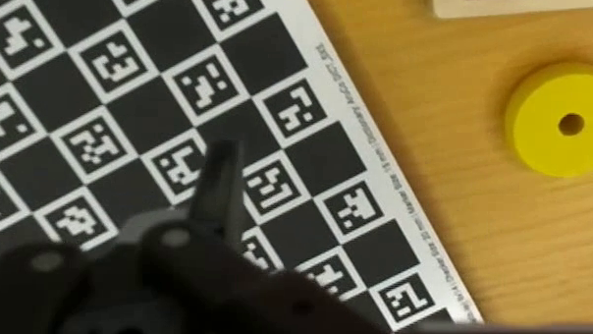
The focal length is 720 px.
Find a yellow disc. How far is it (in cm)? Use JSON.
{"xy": [567, 114], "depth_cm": 22.6}
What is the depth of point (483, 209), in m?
0.244
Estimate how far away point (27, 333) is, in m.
0.092
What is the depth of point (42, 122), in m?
0.219
